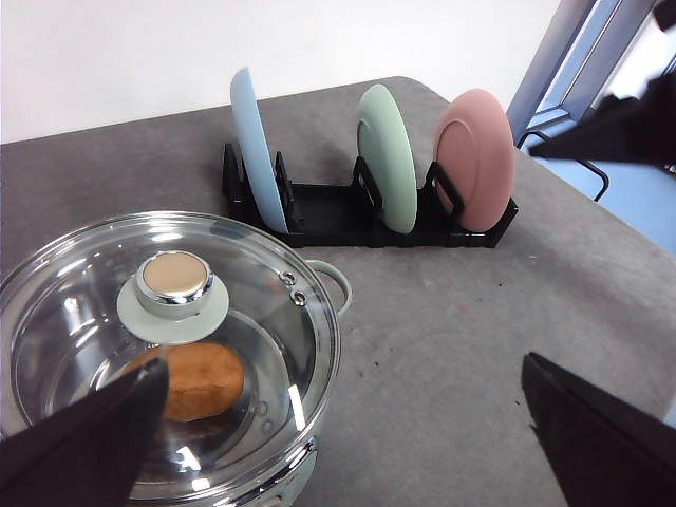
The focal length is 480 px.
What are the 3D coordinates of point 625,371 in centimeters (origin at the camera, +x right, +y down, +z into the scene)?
(35.7, 15.5, 62.9)

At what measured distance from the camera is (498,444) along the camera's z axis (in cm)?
50.3

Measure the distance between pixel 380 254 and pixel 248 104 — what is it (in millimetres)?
278

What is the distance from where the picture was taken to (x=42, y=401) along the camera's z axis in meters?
0.353

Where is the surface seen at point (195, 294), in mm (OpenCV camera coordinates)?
(-100, 27, 307)

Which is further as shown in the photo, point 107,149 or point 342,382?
point 107,149

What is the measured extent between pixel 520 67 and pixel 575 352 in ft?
4.106

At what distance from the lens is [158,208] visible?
2.079ft

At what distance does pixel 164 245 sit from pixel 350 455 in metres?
0.260

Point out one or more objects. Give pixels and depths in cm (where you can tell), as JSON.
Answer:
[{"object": "lidded steamer", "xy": [160, 350]}, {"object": "potato", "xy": [202, 378], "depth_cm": 36.7}]

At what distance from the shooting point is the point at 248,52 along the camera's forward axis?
2.709ft

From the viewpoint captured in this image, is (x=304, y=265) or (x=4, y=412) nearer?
(x=4, y=412)

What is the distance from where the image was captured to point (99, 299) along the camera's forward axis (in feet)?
1.315

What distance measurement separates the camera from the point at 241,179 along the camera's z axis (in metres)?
0.664

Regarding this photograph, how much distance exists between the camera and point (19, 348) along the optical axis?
325mm

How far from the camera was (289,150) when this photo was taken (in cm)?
80.8

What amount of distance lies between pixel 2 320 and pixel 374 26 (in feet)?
2.910

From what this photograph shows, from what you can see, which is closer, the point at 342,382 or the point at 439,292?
the point at 342,382
